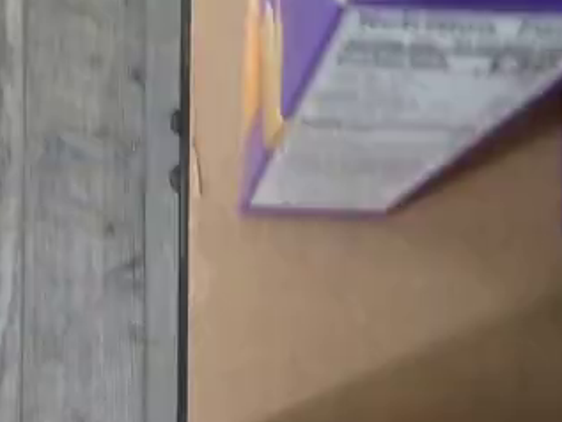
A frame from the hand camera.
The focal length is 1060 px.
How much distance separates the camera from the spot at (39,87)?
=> 417 mm.
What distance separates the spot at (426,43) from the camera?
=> 172 mm.
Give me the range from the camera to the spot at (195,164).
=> 351 mm.
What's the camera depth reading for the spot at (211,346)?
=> 341 mm.
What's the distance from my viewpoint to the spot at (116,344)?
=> 404 mm.
